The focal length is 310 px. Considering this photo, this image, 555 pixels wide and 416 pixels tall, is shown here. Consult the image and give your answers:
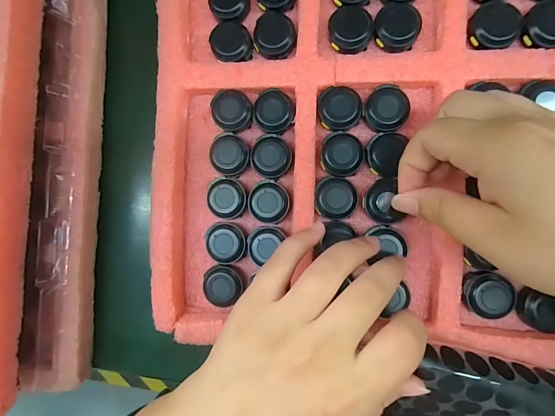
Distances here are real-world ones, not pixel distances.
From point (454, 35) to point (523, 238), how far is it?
151 mm

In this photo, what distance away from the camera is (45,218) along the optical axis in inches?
9.20

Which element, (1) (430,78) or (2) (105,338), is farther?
(2) (105,338)

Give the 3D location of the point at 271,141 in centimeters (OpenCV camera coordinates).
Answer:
(-0.5, -4.7, 22.1)

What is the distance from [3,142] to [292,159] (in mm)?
185

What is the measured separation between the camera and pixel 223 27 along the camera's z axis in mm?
229

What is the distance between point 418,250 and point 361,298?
0.09 metres

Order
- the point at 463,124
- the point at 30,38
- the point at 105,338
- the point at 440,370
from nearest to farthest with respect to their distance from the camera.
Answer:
the point at 463,124
the point at 440,370
the point at 30,38
the point at 105,338

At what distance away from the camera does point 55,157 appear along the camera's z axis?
0.23m

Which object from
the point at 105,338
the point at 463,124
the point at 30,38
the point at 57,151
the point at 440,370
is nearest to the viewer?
the point at 463,124

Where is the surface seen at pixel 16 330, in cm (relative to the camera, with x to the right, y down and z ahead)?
(-17.9, 8.4, 21.4)

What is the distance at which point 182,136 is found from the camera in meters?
0.23

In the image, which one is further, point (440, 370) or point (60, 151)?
point (60, 151)

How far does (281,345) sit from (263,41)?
0.20 m

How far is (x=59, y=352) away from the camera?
0.24 metres

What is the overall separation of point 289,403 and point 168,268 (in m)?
0.13

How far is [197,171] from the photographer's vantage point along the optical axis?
0.789 feet

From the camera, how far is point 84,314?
0.814 ft

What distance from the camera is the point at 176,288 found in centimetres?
23.1

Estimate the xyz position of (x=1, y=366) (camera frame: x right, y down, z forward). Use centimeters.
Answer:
(-18.1, 10.4, 20.5)

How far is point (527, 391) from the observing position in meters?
0.17

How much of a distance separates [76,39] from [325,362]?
0.28 metres

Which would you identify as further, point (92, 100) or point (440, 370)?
point (92, 100)
